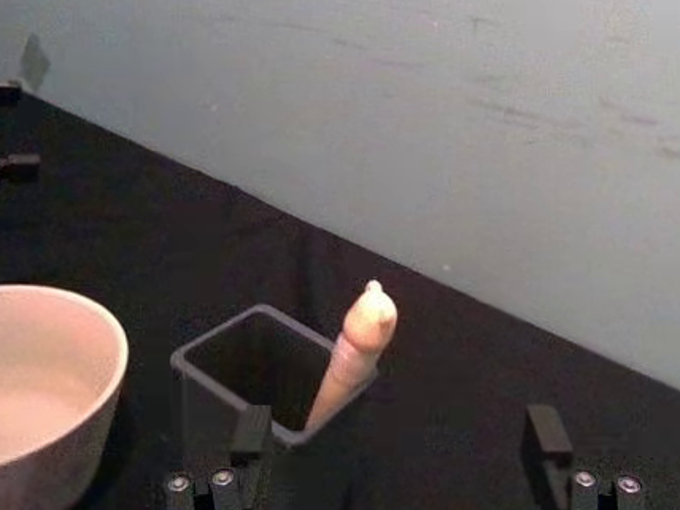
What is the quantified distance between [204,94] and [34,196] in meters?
0.189

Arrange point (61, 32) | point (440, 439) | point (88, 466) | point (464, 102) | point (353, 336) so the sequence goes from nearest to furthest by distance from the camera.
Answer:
point (353, 336) → point (88, 466) → point (440, 439) → point (464, 102) → point (61, 32)

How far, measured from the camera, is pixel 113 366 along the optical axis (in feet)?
1.036

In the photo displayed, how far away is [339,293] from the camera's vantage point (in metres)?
0.502

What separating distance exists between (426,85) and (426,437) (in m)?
0.270

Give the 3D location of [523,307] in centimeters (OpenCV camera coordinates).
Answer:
(15.0, 4.3, 50.6)

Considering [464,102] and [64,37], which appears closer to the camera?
[464,102]

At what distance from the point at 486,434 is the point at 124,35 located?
1.855 feet

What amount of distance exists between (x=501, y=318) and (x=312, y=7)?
0.306m

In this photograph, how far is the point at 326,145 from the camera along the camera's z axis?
0.572 metres

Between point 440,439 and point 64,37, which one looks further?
point 64,37

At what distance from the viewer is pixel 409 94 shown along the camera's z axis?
0.503 metres

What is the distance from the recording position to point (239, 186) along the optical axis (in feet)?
2.149

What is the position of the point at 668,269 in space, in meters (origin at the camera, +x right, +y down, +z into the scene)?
(0.230, 0.010, 0.427)

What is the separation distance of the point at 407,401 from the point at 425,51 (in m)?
0.266

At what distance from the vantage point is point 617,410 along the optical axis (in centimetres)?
41.6

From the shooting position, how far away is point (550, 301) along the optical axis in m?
0.490

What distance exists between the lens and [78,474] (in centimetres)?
29.3

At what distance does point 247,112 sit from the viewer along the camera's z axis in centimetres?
61.6

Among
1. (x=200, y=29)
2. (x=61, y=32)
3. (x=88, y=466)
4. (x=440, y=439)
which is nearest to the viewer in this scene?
(x=88, y=466)

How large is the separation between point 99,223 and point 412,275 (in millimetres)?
278

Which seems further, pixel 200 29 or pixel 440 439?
pixel 200 29

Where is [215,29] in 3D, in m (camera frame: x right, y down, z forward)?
(-0.121, -0.220, 0.604)
